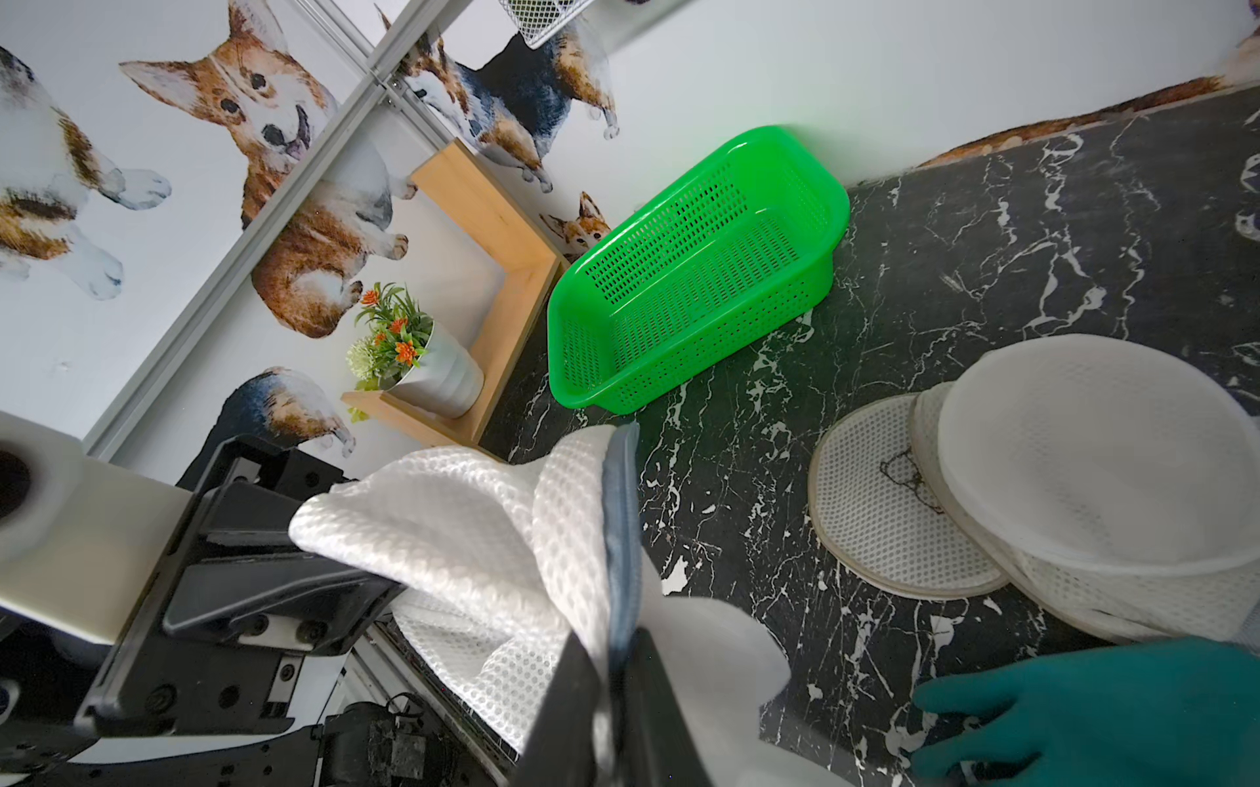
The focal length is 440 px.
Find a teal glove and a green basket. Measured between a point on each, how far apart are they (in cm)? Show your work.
Teal glove: pixel (1126, 736), depth ≈ 23.8 cm
Green basket: pixel (715, 263), depth ≈ 63.2 cm
Difference across the image ≈ 37.4 cm
Depth difference = 63.2 - 23.8 = 39.4 cm
Distance = sqrt(difference across the image^2 + depth difference^2) = sqrt(37.4^2 + 39.4^2) = 54.3 cm
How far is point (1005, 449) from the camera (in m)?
0.307
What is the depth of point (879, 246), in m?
0.488
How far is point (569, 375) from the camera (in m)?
0.587
